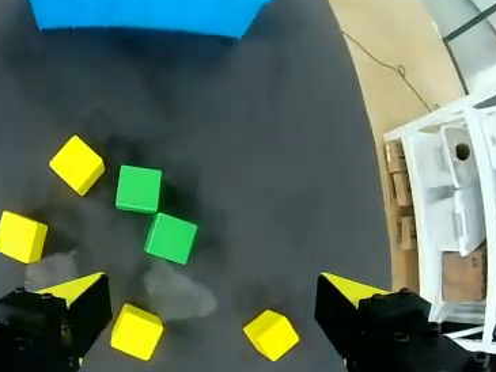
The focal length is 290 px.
* **3D dist the yellow cube at (76, 163) to the green cube at (170, 235):** 0.08 m
* **the green cube at (170, 235) measured width:** 0.03 m
* **the green cube at (170, 235) z-depth:** 0.20 m
